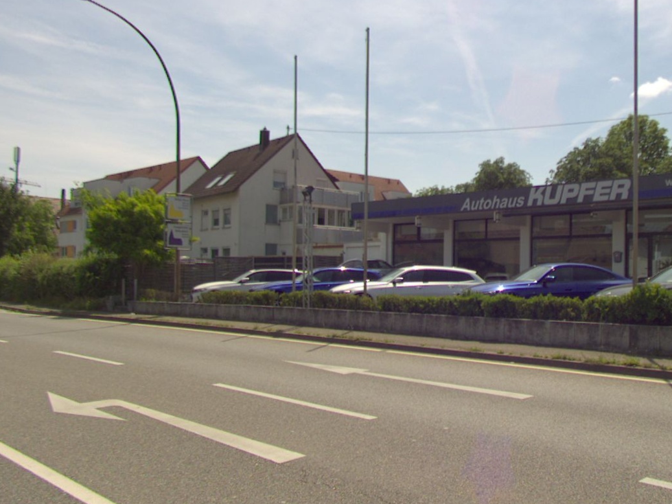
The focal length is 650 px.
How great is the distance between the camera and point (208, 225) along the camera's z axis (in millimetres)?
51424

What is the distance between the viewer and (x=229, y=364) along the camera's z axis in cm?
1090

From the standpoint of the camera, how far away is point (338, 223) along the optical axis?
52629 mm

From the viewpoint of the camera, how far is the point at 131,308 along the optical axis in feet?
78.9

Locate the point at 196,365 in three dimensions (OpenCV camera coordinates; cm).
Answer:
(-222, 179, 1089)

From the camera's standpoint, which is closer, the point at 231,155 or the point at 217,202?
the point at 217,202

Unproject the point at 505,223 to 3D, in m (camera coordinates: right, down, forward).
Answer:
(6.51, -1.09, 24.20)

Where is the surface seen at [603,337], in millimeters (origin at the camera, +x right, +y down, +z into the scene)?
(4379, 1371, 10077)

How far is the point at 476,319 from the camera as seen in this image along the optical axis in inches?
479

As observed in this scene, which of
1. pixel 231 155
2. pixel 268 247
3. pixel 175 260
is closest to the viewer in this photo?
pixel 175 260

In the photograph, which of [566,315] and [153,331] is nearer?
[566,315]

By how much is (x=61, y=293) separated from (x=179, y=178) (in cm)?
3985

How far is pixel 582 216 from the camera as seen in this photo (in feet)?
78.1

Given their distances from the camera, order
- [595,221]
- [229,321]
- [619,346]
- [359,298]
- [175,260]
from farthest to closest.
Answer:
[175,260] → [595,221] → [229,321] → [359,298] → [619,346]

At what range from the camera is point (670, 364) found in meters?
8.55

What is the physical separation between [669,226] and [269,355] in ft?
56.0

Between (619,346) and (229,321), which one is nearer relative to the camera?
(619,346)

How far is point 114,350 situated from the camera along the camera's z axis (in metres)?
13.2

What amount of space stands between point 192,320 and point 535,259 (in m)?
13.4

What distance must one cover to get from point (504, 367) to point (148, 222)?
62.0ft

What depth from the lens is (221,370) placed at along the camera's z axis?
10.2 metres

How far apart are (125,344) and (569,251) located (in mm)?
27772

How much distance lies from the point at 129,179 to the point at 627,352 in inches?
2942
